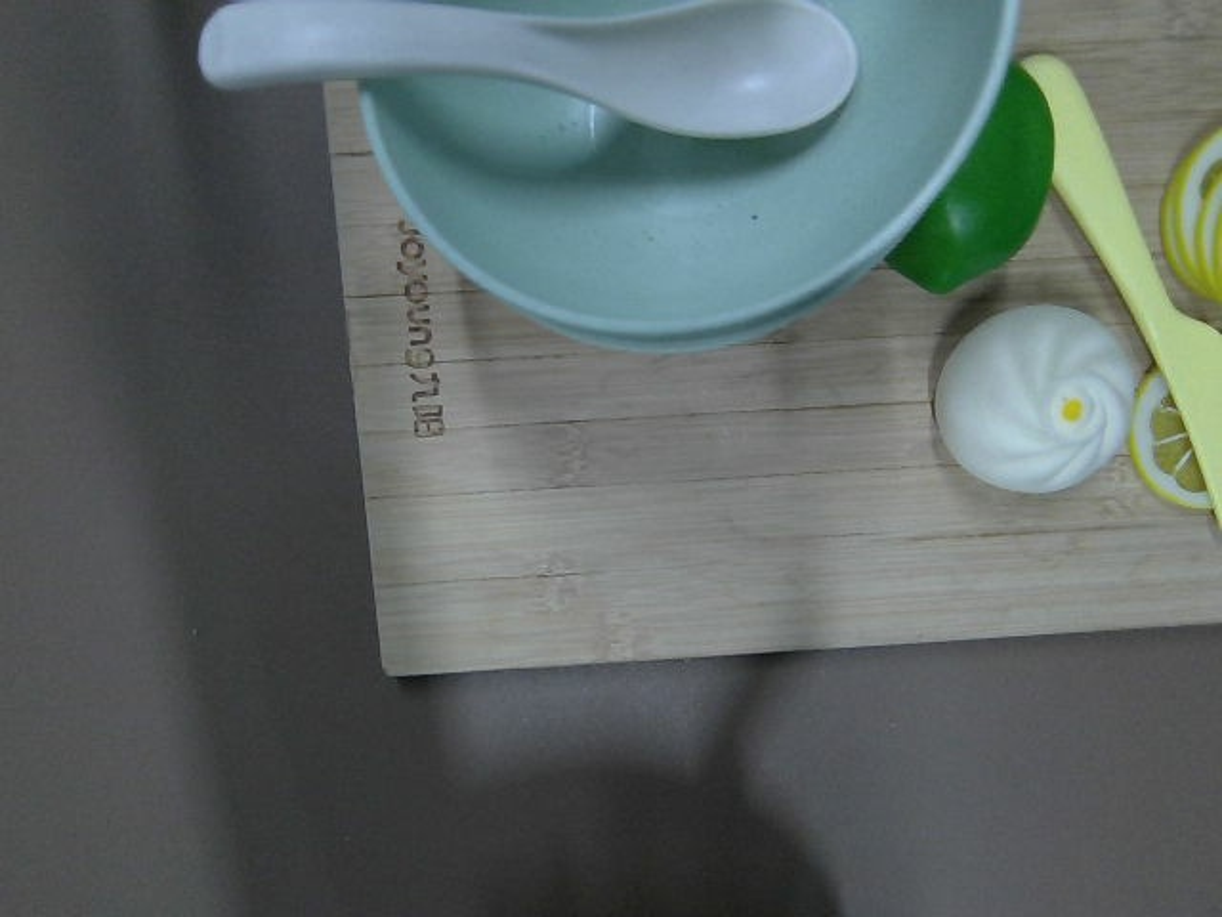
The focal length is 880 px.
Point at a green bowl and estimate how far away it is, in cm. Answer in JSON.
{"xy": [634, 237], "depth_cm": 22.9}
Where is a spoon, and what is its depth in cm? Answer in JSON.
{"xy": [711, 67], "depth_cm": 21.7}
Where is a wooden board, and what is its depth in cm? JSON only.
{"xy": [579, 505], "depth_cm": 30.0}
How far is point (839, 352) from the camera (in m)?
0.296
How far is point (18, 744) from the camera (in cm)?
32.2
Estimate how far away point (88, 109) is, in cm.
29.0
